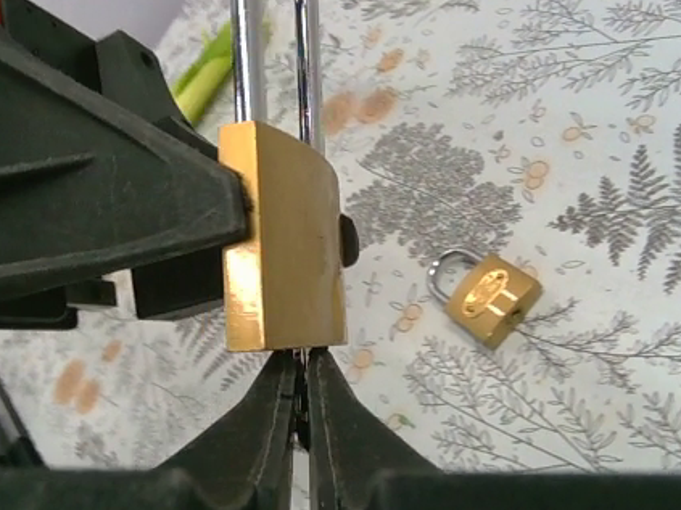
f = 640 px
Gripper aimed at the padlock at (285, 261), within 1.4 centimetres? No
